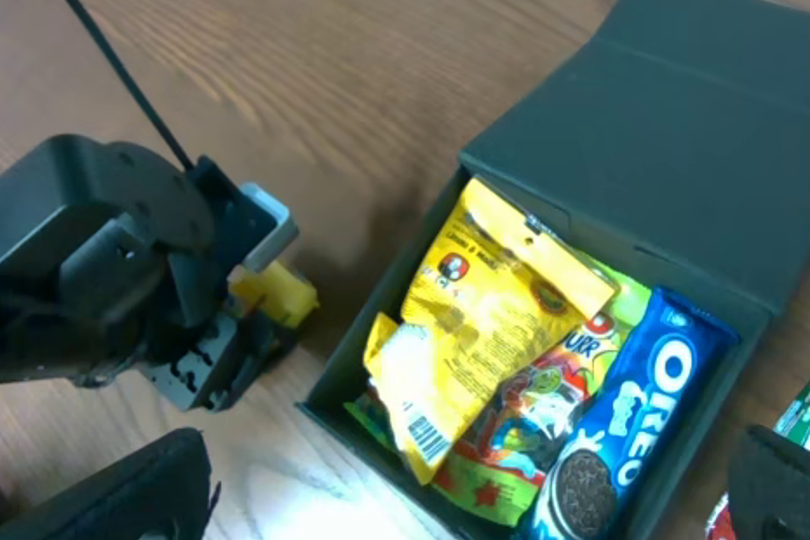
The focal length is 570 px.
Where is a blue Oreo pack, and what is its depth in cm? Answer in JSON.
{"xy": [680, 338], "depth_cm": 32.1}
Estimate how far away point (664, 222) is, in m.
0.315
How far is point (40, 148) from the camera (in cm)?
20.7
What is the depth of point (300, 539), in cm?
38.6
